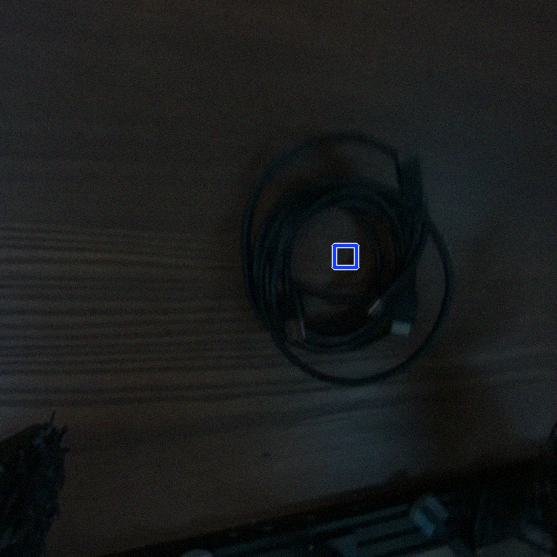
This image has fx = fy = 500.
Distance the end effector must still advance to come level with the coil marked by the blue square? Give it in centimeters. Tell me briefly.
Around 26.9 cm to go.
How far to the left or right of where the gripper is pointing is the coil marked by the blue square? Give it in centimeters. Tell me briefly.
Estimate: 2.8 cm right.
